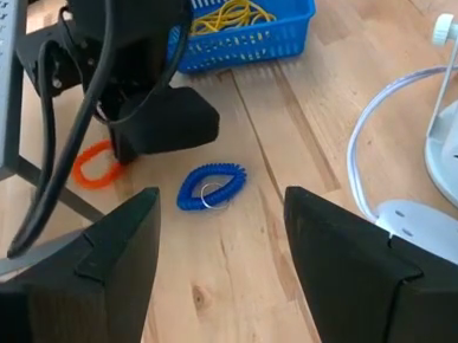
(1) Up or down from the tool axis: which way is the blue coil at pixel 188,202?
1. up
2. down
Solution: 2. down
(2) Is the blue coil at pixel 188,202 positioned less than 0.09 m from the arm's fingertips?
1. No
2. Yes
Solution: 1. No
